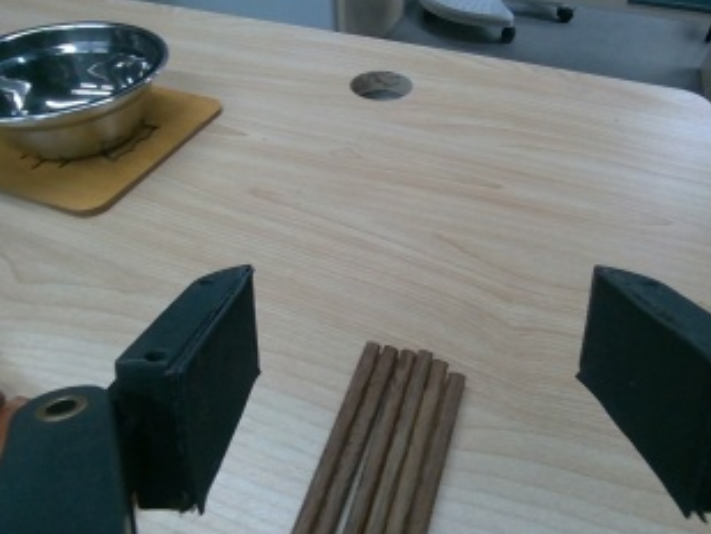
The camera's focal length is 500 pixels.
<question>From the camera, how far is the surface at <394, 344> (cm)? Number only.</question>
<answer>22.7</answer>
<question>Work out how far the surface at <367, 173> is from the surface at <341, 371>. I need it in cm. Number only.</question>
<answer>14.4</answer>
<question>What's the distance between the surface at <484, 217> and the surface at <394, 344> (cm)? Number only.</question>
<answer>10.3</answer>
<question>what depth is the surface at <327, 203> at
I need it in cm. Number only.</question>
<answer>29.6</answer>
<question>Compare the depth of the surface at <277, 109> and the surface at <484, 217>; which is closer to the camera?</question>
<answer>surface at <484, 217></answer>
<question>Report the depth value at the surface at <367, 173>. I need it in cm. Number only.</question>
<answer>31.6</answer>
